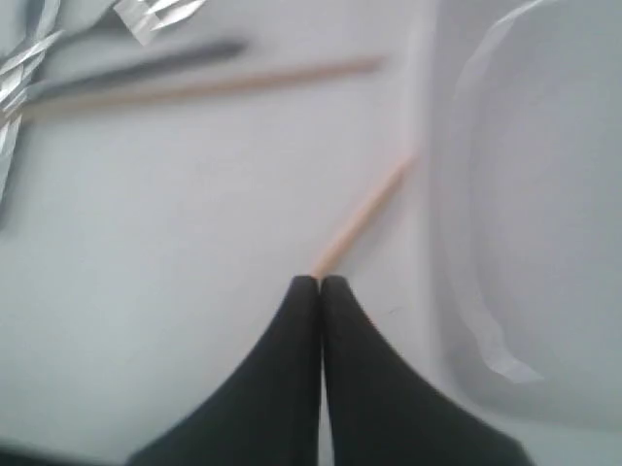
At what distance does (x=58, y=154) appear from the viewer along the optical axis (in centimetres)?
25.5

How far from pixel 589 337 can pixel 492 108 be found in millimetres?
127

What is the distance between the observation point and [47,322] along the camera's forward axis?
277 mm

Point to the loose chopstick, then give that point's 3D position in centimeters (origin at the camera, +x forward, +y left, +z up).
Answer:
(364, 216), at (24.9, -2.9, -0.1)

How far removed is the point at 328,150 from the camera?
245 mm

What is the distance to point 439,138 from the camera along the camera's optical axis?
24.1 centimetres

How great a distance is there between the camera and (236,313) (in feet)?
0.867

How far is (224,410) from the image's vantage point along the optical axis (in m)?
0.074

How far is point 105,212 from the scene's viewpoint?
25.9 centimetres

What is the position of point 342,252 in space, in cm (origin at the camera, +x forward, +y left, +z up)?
(25.2, -1.7, -2.0)

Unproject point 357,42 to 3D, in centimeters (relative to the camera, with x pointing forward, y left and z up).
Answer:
(23.7, -2.3, 8.6)

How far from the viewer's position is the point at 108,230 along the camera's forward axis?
261mm

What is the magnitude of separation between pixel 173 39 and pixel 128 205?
89 millimetres

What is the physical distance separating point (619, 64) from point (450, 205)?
0.103 metres

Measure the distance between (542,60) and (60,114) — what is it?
0.242m
